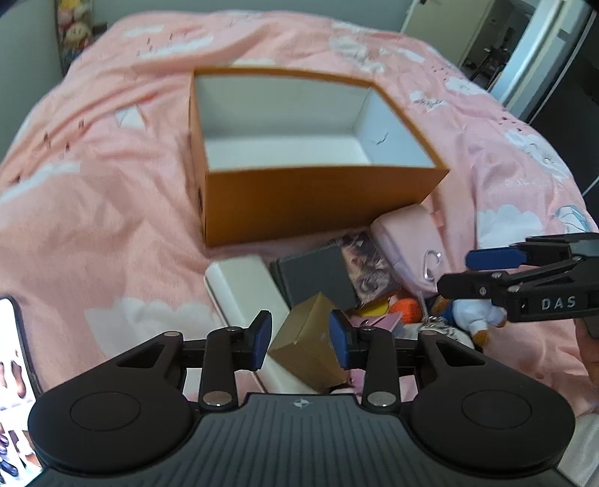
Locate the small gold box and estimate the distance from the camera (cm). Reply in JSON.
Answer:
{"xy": [309, 347], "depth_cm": 20.4}

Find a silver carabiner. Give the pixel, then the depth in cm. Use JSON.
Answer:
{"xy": [431, 264], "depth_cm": 32.1}

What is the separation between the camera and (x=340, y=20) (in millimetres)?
1544

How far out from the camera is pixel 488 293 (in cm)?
14.6

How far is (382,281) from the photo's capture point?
0.31 meters

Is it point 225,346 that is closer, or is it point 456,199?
point 225,346

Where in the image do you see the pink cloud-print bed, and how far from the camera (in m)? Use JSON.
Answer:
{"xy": [94, 210], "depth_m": 0.206}

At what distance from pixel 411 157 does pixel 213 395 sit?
39.2 centimetres

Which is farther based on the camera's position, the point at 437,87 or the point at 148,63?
the point at 437,87

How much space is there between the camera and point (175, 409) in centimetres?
5.3

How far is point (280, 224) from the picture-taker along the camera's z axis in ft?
0.97

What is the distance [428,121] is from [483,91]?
62.3 centimetres

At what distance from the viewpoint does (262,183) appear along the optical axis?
9.12 inches

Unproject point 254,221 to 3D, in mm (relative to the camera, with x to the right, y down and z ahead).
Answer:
(-44, -29, 275)

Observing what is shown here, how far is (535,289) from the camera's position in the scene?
0.368 feet

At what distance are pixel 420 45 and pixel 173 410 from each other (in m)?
1.62

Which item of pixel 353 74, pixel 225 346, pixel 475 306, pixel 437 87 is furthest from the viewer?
pixel 437 87

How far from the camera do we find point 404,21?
4.999ft

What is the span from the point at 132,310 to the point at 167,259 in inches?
2.37

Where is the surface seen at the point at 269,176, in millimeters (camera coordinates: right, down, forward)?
(-25, -62, 227)
